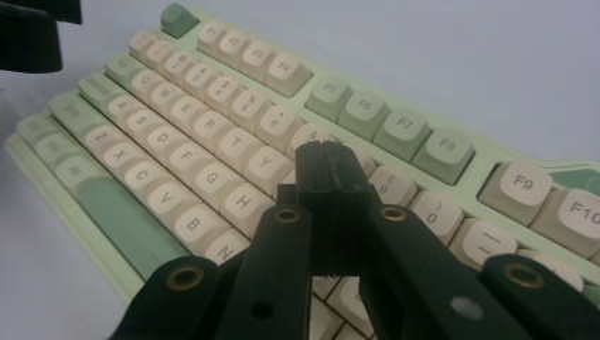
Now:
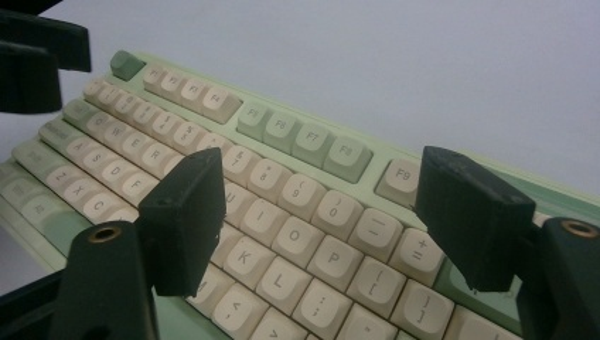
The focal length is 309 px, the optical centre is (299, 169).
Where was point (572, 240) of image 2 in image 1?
on the gripper
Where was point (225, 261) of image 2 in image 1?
hidden
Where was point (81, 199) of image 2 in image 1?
[122, 165]
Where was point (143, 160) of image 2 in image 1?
[195, 129]
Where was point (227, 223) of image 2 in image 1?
hidden
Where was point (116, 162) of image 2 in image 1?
[164, 127]
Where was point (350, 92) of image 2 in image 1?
[426, 79]
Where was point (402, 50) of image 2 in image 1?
[489, 37]
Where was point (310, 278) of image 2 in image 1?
hidden
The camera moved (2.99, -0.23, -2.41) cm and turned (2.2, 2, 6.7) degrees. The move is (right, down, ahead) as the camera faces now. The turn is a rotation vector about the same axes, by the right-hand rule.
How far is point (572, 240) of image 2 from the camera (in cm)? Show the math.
Match in image 1: it moves with the camera, so can't triangulate
Depth by eye ≈ 6.2 cm
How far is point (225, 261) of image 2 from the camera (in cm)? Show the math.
Match in image 1: hidden, so can't triangulate
Depth by eye ≈ 13.3 cm
